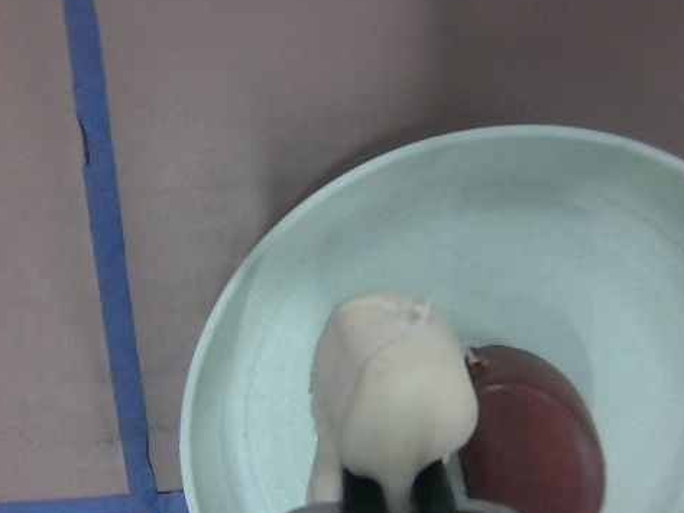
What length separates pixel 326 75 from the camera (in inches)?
8.00

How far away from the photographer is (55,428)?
23.4cm

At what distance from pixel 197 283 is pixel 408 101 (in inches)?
3.54

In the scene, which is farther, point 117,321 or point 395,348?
point 117,321

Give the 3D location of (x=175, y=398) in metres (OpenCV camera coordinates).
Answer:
(-0.057, 0.048, 0.230)

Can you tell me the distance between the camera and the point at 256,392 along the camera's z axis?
22.0cm

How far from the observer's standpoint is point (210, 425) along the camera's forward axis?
21.2cm

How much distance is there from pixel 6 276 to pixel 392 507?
152mm

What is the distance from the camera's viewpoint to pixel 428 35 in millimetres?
200

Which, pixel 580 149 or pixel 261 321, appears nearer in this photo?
pixel 580 149

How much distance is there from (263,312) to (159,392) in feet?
0.170

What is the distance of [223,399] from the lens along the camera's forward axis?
21.4 centimetres

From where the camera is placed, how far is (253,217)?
21.4cm

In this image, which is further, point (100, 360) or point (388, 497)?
point (100, 360)

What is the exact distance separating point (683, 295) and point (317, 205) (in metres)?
0.121

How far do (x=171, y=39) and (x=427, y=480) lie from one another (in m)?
0.146

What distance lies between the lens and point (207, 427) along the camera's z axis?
211mm

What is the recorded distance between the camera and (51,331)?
22.5 cm

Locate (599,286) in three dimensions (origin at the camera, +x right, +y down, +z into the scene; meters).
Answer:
(0.083, 0.010, 0.216)

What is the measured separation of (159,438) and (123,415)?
0.049ft

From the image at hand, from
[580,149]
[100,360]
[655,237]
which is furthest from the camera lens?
[100,360]

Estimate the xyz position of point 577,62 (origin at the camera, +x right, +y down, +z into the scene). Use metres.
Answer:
(0.072, -0.059, 0.202)

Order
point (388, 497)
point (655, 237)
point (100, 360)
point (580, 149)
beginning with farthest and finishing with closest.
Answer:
1. point (100, 360)
2. point (655, 237)
3. point (580, 149)
4. point (388, 497)
